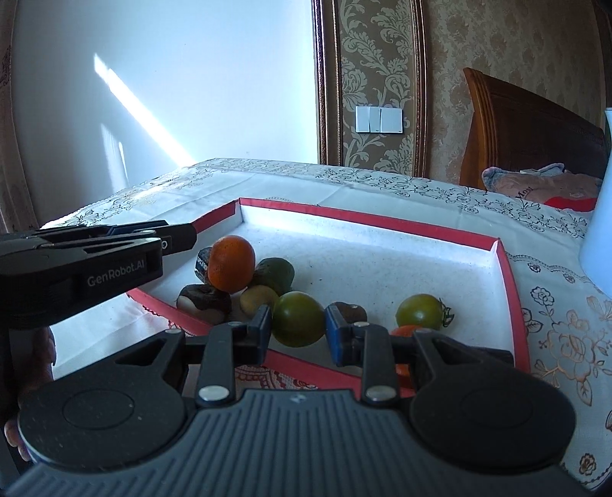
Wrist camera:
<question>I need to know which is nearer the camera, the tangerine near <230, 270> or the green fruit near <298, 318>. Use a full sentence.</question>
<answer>Of the green fruit near <298, 318> and the tangerine near <230, 270>, the one nearer the lens is the green fruit.</answer>
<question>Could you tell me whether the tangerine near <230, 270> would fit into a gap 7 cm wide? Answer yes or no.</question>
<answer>yes</answer>
